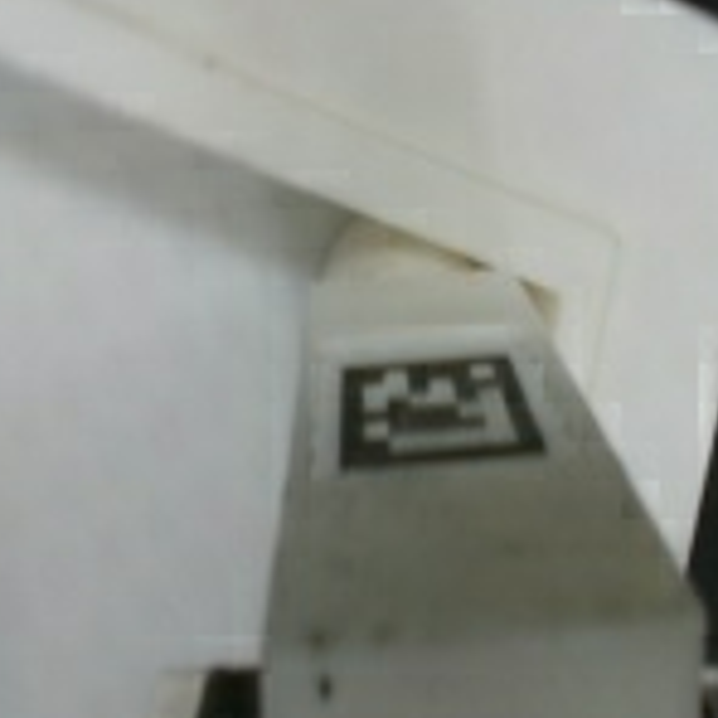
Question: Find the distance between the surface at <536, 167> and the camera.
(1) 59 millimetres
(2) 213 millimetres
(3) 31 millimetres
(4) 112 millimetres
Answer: 4

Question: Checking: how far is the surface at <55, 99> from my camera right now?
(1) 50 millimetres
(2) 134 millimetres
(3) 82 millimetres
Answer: 2

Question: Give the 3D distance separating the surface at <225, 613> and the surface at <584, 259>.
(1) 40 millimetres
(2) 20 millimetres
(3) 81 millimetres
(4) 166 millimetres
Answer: 3

